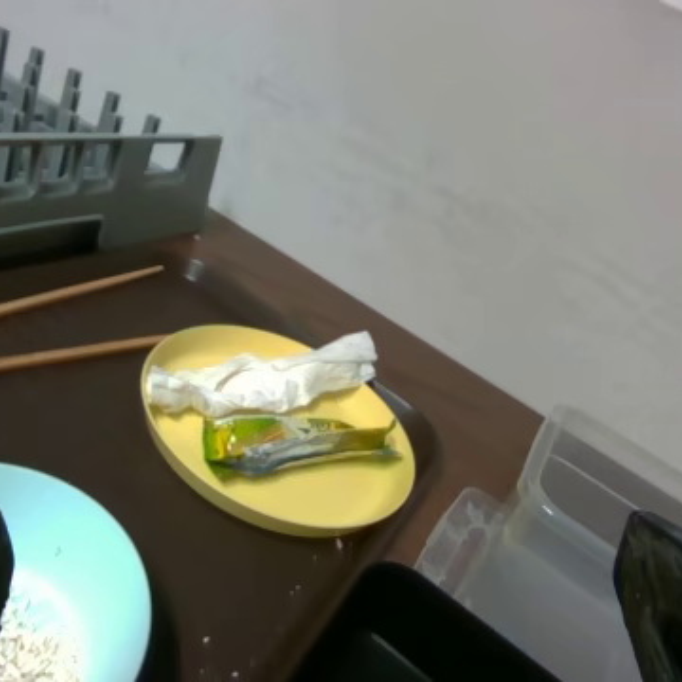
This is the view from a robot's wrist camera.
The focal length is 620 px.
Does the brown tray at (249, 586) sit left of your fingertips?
Yes
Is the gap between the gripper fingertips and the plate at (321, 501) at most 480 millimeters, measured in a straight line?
Yes
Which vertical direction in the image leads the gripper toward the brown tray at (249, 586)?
down
